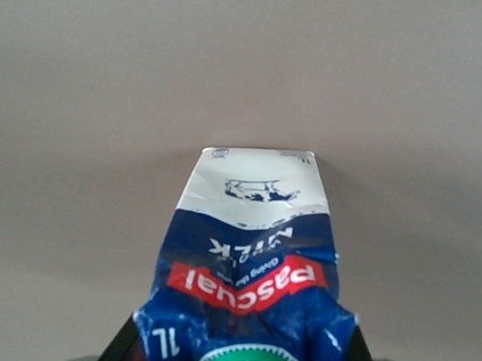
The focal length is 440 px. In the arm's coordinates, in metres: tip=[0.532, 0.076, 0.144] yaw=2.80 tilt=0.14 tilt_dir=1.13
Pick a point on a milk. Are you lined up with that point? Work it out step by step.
Milk: at (246, 275)
Going straight down, the gripper lands at: (247, 334)
Error right in the picture ≈ 0.001 m
Error up in the picture ≈ 0.026 m
Picture right, in the arm's axes = (cos(yaw), sin(yaw)) = (cos(2.80), sin(2.80)) = (-0.942, 0.335)
Picture up, in the arm's axes = (-sin(yaw), cos(yaw)) = (-0.335, -0.942)
Move = error right * picture right + error up * picture up = 0.001 * (-0.942, 0.335) + 0.026 * (-0.335, -0.942) = (-0.010, -0.024) m
Target = tip + move = (0.532, 0.076) + (-0.010, -0.024) = (0.522, 0.052) m
Length of the move = sqrt((-0.010)^2 + (-0.024)^2) = 0.026 m
Lined up (within 0.02 m)? 0.026 >= 0.02, so no
